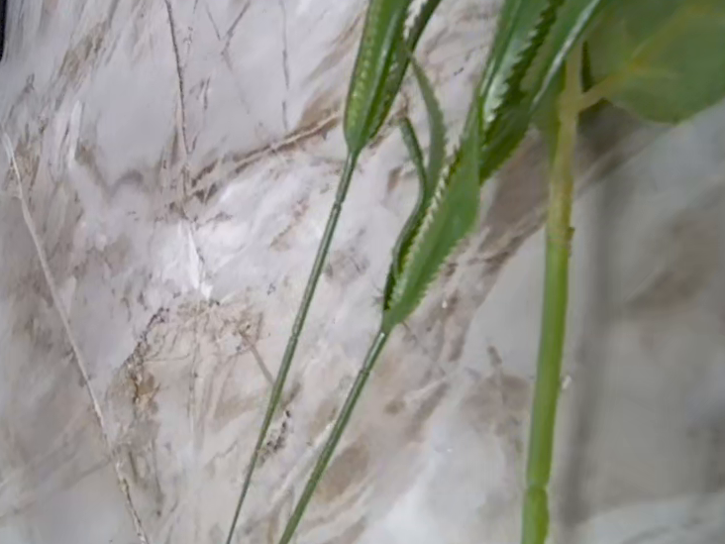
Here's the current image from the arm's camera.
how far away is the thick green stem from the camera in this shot About 13.4 cm.
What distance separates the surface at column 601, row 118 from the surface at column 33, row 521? About 32.1 cm.
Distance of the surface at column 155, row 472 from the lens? About 25.2 cm.
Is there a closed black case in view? No.
